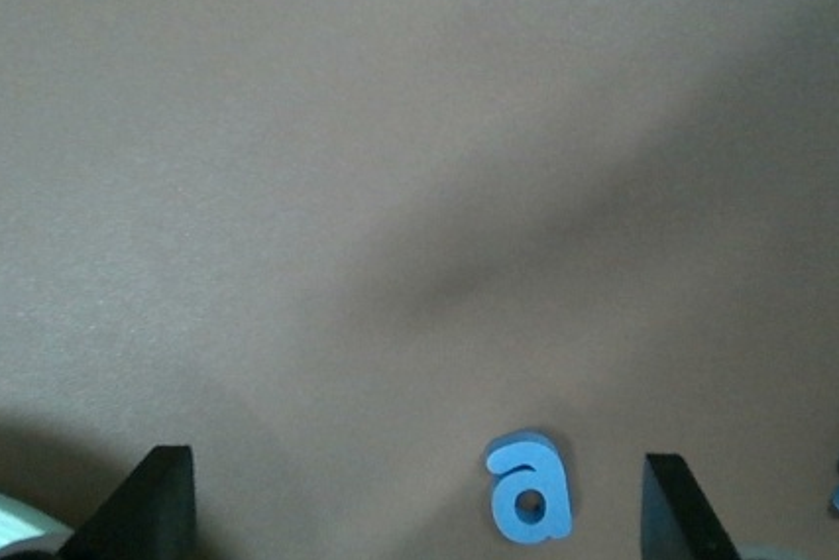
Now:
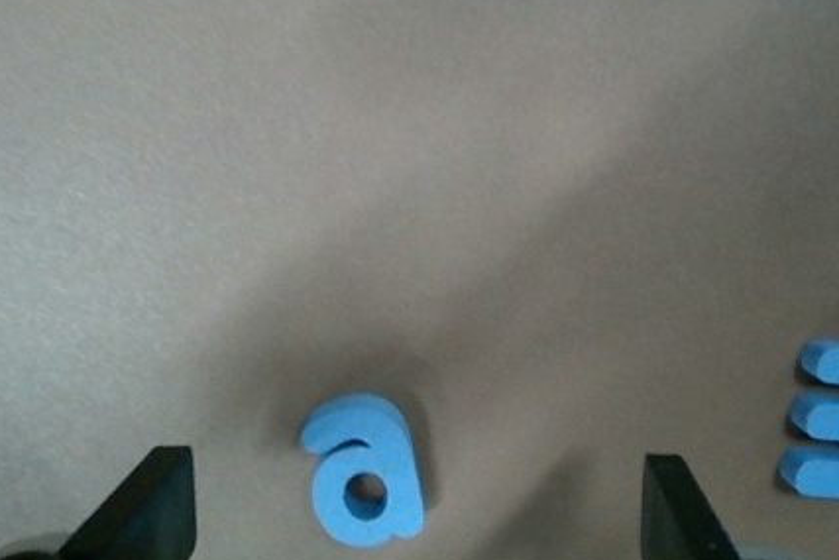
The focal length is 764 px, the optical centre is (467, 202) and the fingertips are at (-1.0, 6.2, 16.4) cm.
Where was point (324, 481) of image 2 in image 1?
[501, 495]
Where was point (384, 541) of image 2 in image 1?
[541, 540]
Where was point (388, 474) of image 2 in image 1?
[547, 491]
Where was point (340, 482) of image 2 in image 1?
[512, 496]
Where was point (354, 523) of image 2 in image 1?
[521, 526]
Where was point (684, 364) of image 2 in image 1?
[764, 418]
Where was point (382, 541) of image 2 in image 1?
[540, 540]
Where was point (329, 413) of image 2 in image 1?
[506, 445]
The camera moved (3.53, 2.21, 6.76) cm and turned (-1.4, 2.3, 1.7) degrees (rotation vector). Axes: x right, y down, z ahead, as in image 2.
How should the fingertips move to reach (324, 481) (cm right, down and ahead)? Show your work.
Same point in image 1: (501, 495)
Lens distortion: small
With the camera's turn undone = (501, 495) rotated by (1.4, -2.3, -1.7) degrees = (478, 473)
Shift in x = 478 - 324 = 154 px
Pixels from centre = 478 - 467 = 11 px
Depth = (focal length * move right - pixels from centre * move ahead) / shift = (764 * 3.53 - 11 * 6.76) / 154 = (2696.92 - 74.36) / 154 = 2622.56 / 154 = 17.0 cm
Right of the camera = (x - centre x) * depth / focal length = (324 - 467) * 17.0 / 764 = -3.2 cm
Down from the camera = (y - centre y) * depth / focal length = (481 - 202) * 17.0 / 764 = 6.2 cm
Offset = (right, down, depth) - fingertips = (-3.2, 6.2, 17.0) - (-1.0, 6.2, 16.4) = (-2.2, 0.0, 0.6) cm
Between the fingers? maybe
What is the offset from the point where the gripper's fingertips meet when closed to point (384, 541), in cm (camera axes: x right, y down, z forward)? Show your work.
Same point in image 1: (541, 540)
Lens distortion: small
With the camera's turn undone = (541, 540) rotated by (1.4, -2.3, -1.7) degrees = (519, 515)
Shift in x = 519 - 384 = 135 px
Pixels from centre = 519 - 467 = 52 px
Depth = (focal length * move right - pixels from centre * move ahead) / shift = (764 * 3.53 - 52 * 6.76) / 135 = (2696.92 - 351.52) / 135 = 2345.4 / 135 = 17.4 cm
Right of the camera = (x - centre x) * depth / focal length = (384 - 467) * 17.4 / 764 = -1.9 cm
Down from the camera = (y - centre y) * depth / focal length = (541 - 202) * 17.4 / 764 = 7.7 cm
Offset = (right, down, depth) - fingertips = (-1.9, 7.7, 17.4) - (-1.0, 6.2, 16.4) = (-0.9, 1.5, 1.0) cm
Between the fingers? maybe
